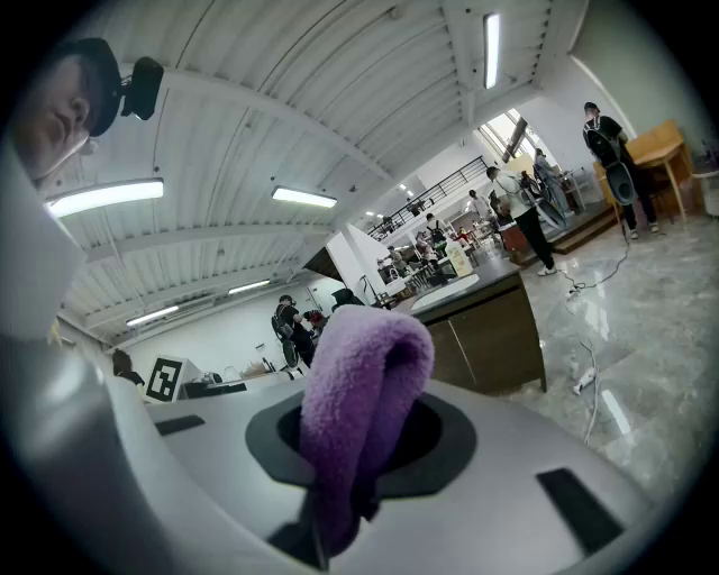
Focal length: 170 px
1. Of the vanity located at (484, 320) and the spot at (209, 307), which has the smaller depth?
the vanity located at (484, 320)
